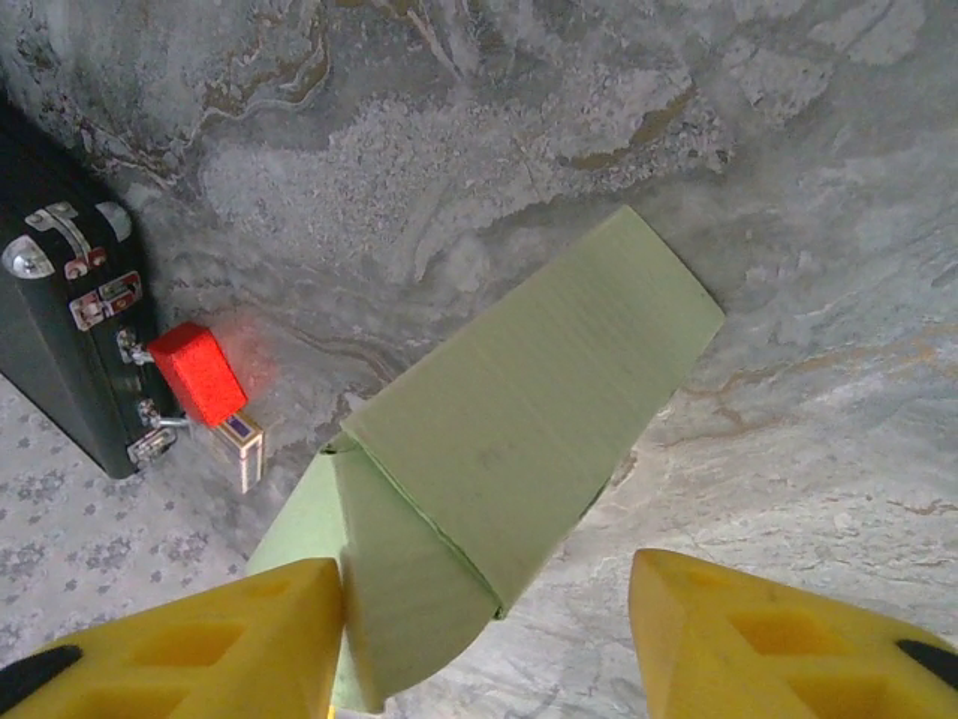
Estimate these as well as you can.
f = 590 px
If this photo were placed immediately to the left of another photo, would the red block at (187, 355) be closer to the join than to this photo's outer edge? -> no
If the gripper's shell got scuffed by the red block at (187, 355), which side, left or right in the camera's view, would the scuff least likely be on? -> right
